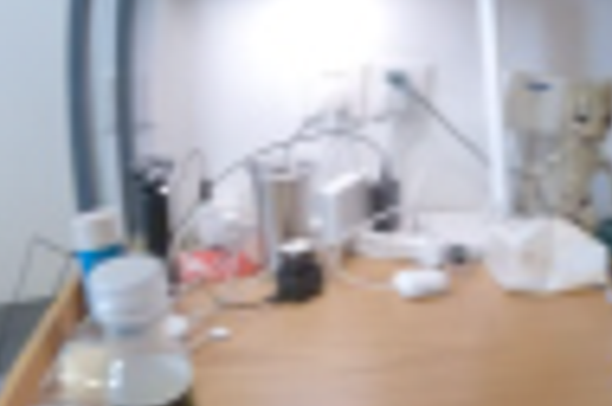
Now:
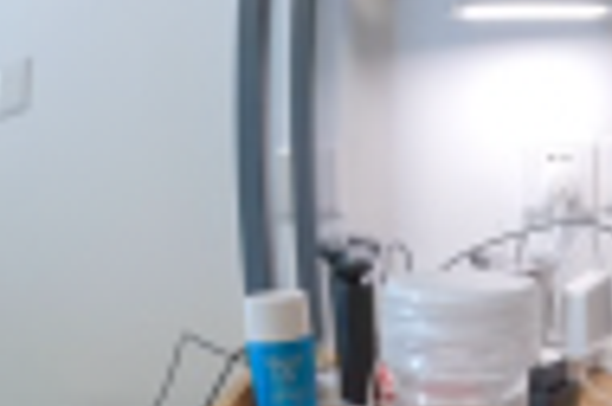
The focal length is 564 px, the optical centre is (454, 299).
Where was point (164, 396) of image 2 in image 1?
[21, 287]
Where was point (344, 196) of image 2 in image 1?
[157, 109]
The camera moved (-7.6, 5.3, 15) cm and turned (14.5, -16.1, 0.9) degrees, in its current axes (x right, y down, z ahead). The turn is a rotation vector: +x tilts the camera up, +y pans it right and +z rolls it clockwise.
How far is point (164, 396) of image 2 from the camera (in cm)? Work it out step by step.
Same point in image 1: (21, 287)
Lens distortion: too large to triangulate
Depth ≈ 69.4 cm
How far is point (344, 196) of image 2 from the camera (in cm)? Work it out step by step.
Same point in image 1: (157, 109)
Lens distortion: too large to triangulate
Depth ≈ 64.7 cm
